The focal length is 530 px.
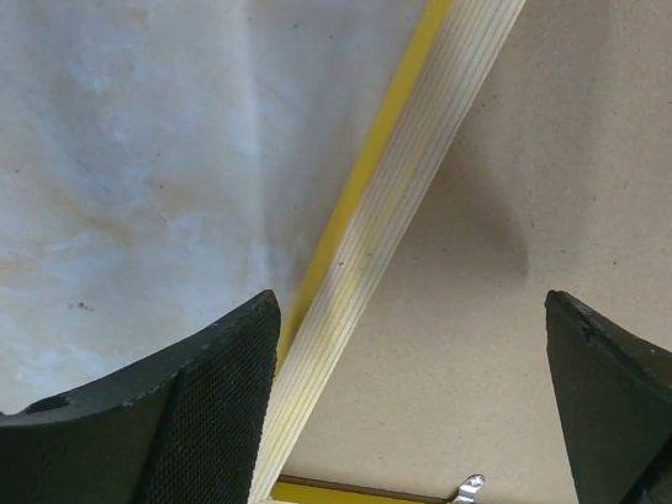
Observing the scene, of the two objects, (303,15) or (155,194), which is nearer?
(303,15)

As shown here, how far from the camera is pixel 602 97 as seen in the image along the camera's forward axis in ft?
0.436

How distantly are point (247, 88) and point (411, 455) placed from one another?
0.145 m

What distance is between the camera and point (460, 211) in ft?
0.494

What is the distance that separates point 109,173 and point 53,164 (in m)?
0.013

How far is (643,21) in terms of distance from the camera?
0.404 ft

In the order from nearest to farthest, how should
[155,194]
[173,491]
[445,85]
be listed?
[173,491] < [445,85] < [155,194]

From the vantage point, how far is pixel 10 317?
16.7 cm

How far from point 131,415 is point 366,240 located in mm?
85

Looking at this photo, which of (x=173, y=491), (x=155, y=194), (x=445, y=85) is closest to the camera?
(x=173, y=491)

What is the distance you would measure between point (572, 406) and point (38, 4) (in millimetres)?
149

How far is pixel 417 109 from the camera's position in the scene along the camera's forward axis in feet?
0.419

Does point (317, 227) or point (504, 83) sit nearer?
point (504, 83)

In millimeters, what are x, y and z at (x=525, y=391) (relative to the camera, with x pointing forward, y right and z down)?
(187, 69, 51)

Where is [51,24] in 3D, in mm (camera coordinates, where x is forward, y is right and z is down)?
(126, -63, -51)

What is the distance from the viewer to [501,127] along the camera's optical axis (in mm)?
138

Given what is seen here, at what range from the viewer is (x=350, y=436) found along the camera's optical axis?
0.196 metres

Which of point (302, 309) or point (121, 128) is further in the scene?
point (302, 309)

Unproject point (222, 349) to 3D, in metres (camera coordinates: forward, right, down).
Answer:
(0.109, -0.022, 0.019)

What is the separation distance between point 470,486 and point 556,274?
0.337ft

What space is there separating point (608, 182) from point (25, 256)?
16.5 cm

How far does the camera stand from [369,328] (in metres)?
0.173

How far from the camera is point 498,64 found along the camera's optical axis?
0.425 ft
